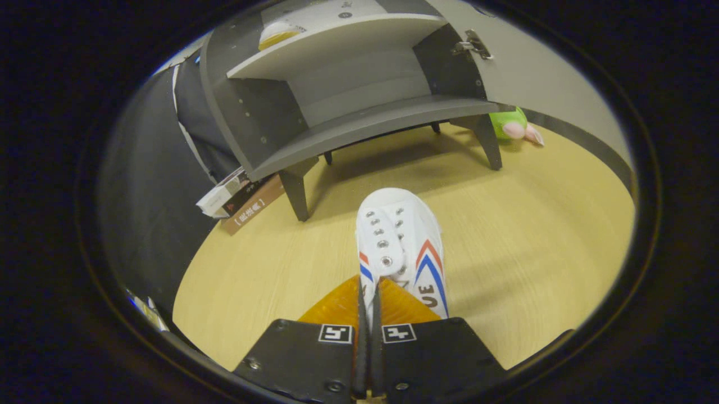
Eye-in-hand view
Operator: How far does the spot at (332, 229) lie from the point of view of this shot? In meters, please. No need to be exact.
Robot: about 0.26 m
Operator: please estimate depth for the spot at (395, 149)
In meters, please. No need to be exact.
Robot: about 0.44 m
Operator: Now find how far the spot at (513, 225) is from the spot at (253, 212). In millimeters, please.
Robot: about 528 mm
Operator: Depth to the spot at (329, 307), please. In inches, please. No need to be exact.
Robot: about 4 in
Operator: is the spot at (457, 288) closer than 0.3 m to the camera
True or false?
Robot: true
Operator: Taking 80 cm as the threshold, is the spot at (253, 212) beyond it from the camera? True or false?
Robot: false
